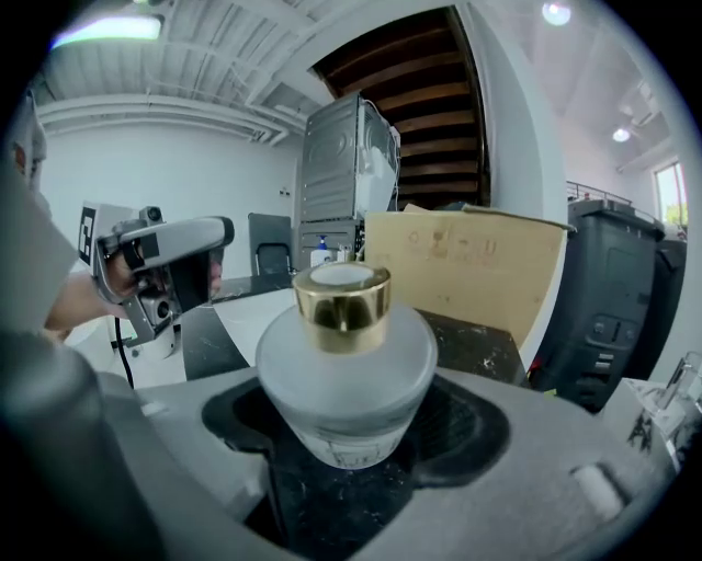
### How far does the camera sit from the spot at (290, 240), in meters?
About 2.508 m.

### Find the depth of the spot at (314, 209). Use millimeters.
About 1035 mm.

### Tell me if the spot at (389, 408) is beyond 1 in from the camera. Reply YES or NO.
YES.

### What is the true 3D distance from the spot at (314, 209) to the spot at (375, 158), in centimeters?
About 50.7 cm.

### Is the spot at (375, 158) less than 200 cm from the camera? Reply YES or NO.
YES.

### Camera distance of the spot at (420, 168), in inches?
About 70.2 in.

